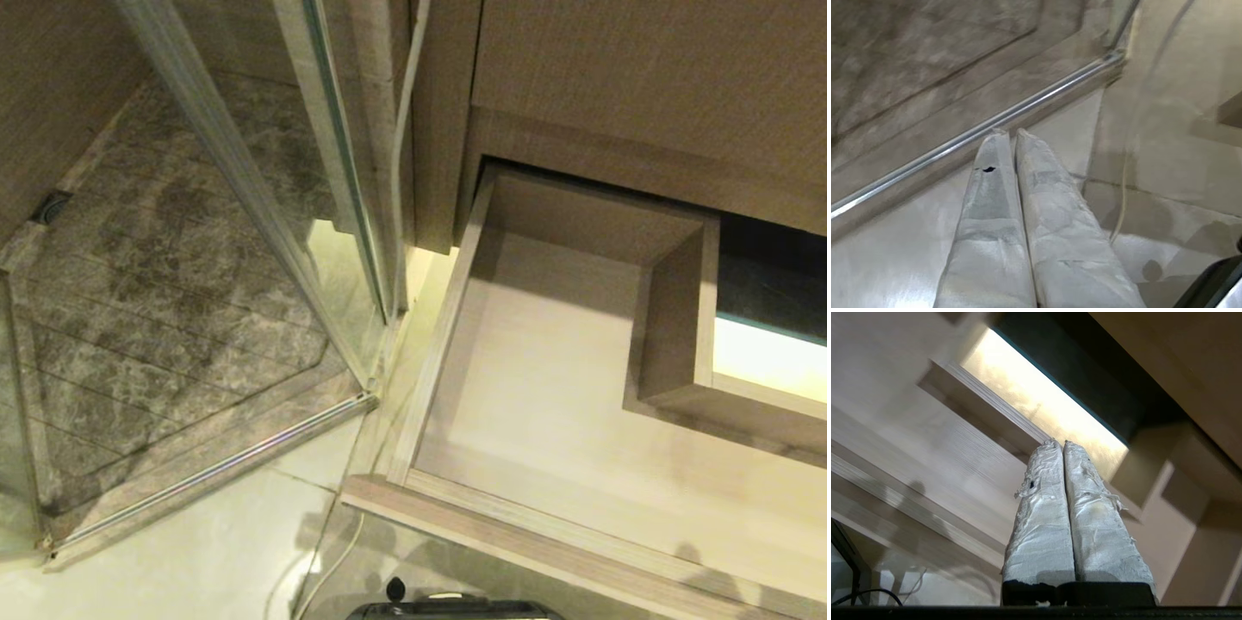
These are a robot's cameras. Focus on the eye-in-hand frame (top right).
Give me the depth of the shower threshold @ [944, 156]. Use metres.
Roughly 0.560 metres from the viewpoint.
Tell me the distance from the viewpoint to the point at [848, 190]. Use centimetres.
Looks like 53.8 centimetres.
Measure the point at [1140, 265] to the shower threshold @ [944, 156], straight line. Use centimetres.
They're about 28.0 centimetres apart.
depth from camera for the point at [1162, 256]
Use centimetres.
The depth is 59.6 centimetres.
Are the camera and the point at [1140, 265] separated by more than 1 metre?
No.
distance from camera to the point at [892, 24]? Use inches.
24.2 inches, roughly.
